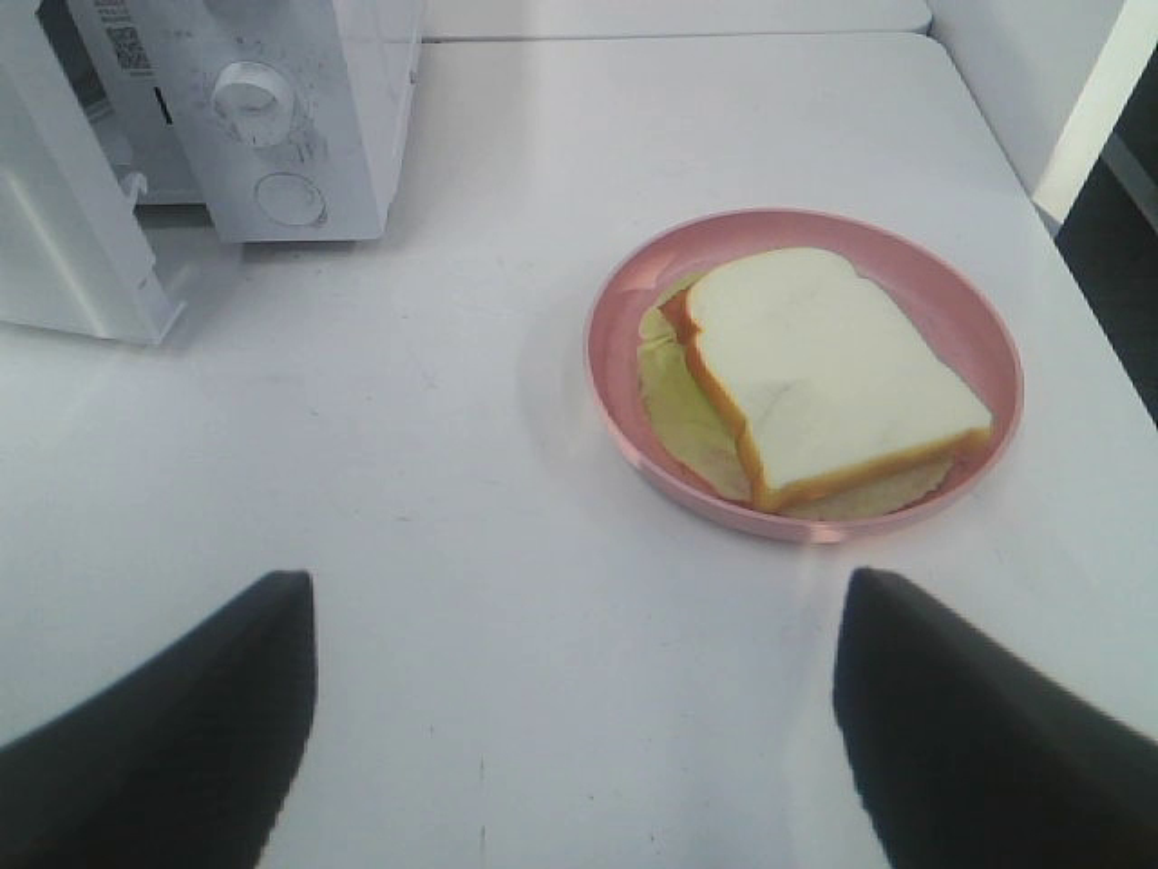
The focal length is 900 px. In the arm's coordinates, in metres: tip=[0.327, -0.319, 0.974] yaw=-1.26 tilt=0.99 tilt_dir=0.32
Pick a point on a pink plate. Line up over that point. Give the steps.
Pink plate: pixel (623, 290)
Spot straight below the gripper: below the picture
Gap right in the picture ≈ 0.028 m
Gap up in the picture ≈ 0.286 m
Picture right, in the arm's axes = (cos(yaw), sin(yaw)) = (cos(-1.26), sin(-1.26)) = (0.306, -0.952)
Picture up, in the arm's axes = (-sin(yaw), cos(yaw)) = (0.952, 0.306)
Move = gap right × picture right + gap up × picture up = 0.028 × (0.306, -0.952) + 0.286 × (0.952, 0.306) = (0.281, 0.061) m
New position = tip + move = (0.327, -0.319) + (0.281, 0.061) = (0.608, -0.258) m
Distance to move = √(0.281² + 0.061²) = 0.288 m
Already lined up (within 0.02 m)? 0.288 ≥ 0.02, so no
